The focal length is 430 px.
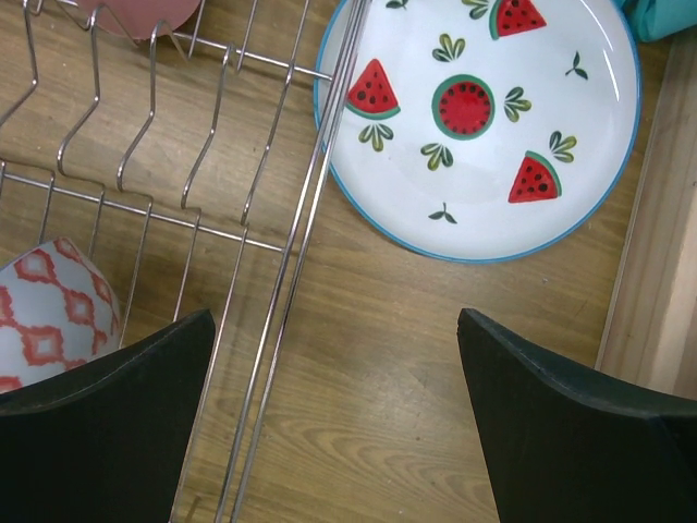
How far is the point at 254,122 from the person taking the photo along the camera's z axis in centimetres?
28.3

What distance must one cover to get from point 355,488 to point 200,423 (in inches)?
4.69

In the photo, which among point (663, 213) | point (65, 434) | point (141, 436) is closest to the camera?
point (65, 434)

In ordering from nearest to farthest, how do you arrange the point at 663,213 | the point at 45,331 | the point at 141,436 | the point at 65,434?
the point at 65,434 < the point at 141,436 < the point at 45,331 < the point at 663,213

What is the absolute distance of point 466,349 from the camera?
139mm

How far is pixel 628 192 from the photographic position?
293mm

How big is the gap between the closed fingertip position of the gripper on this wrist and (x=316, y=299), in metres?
0.145

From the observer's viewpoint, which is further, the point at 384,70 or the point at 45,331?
the point at 384,70

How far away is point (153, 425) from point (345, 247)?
19.8 cm

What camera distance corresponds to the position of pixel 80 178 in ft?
0.925

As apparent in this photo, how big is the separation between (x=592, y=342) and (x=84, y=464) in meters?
0.314

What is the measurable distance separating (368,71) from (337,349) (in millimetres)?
185

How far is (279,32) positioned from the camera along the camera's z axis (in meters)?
0.278

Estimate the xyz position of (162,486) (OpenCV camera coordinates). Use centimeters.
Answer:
(-4.9, 5.8, 10.9)

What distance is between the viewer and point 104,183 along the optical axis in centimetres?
28.3

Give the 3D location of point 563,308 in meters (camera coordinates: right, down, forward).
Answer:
(0.149, 0.032, 0.298)

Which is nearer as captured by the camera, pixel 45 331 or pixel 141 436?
pixel 141 436

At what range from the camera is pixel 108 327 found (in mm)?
197

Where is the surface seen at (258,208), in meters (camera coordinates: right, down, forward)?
(-0.062, -0.037, 0.287)

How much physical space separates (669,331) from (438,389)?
0.144m

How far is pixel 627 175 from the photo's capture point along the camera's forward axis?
0.959 ft

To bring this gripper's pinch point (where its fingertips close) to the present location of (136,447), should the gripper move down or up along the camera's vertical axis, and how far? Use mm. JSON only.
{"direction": "down", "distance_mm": 22}

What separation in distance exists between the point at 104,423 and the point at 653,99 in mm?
356

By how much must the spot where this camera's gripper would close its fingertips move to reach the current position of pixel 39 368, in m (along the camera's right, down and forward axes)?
(-0.112, 0.020, 0.010)

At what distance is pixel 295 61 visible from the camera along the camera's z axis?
281 millimetres

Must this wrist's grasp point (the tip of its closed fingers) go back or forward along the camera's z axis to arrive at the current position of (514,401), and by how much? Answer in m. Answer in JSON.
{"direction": "back", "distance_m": 0.051}
